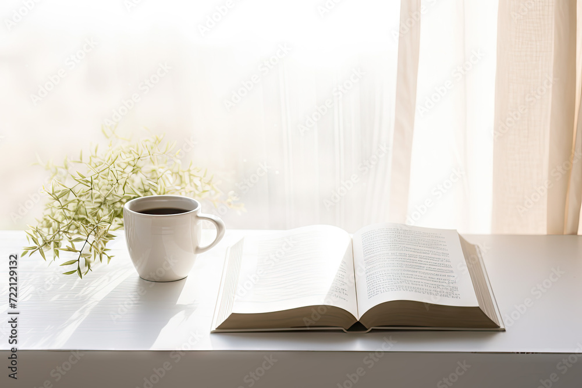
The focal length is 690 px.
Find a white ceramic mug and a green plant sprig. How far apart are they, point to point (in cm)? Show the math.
White ceramic mug: at (166, 236), depth ≈ 78.3 cm
Green plant sprig: at (107, 195), depth ≈ 87.2 cm
Gap across the image ≈ 10.1 cm
Depth gap = 87.2 - 78.3 = 8.9 cm
Straight-line distance = √(gap across the image² + depth gap²) = √(10.1² + 8.9²) = 13.5 cm
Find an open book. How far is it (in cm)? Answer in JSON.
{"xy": [356, 281], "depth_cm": 78.1}
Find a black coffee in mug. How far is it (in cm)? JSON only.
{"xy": [162, 211], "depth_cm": 82.5}
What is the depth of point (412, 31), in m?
0.962
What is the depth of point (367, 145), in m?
1.049
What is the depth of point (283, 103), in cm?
102.9
